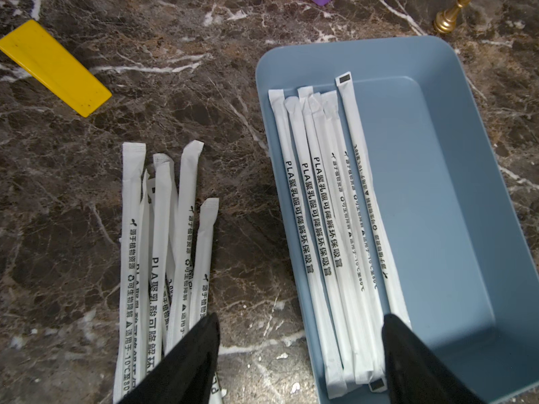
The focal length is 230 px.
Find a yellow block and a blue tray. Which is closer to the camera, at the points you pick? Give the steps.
Yellow block: at (28, 45), depth ≈ 15.9 cm
Blue tray: at (477, 302), depth ≈ 20.5 cm
Depths: 15.9 < 20.5
Closer to the camera: yellow block
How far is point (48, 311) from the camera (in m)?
0.160
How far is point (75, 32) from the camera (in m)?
0.204
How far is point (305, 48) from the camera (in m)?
0.187
